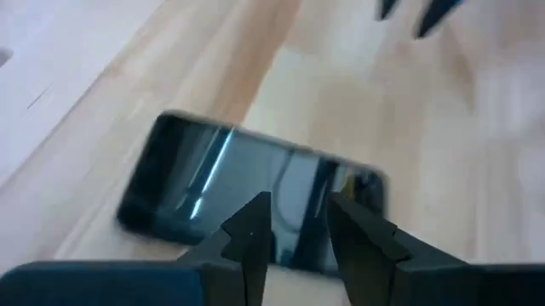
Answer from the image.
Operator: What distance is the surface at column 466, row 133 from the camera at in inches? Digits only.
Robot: 9.1
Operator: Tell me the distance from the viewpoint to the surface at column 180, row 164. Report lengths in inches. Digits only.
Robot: 6.2
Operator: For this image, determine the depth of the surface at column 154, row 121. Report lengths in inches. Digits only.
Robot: 6.7
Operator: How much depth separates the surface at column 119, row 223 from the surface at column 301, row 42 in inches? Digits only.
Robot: 3.3
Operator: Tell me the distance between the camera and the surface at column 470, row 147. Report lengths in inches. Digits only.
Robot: 8.9
